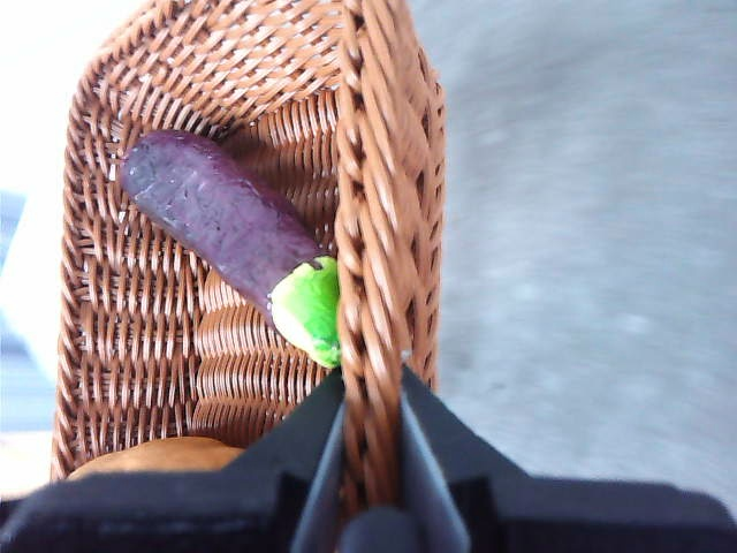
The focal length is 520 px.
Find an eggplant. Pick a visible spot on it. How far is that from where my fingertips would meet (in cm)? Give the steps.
Where the fingertips would meet: at (377, 375), depth ~ 13.4 cm
Eggplant: at (220, 220), depth ~ 19.9 cm
Forward = object depth - fingertip depth = 19.9 - 13.4 = 6.5 cm
Right of the fingertips ~ -6.0 cm
Down from the fingertips ~ -4.7 cm
Straight-line distance = sqrt(forward**2 + right**2 + down**2) = sqrt(6.5**2 + (-6.0)**2 + (-4.7)**2) = 10.0 cm
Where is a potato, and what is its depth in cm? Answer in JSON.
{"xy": [162, 455], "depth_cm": 21.7}
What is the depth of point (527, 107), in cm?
33.2
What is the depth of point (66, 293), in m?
0.236
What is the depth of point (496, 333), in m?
0.320
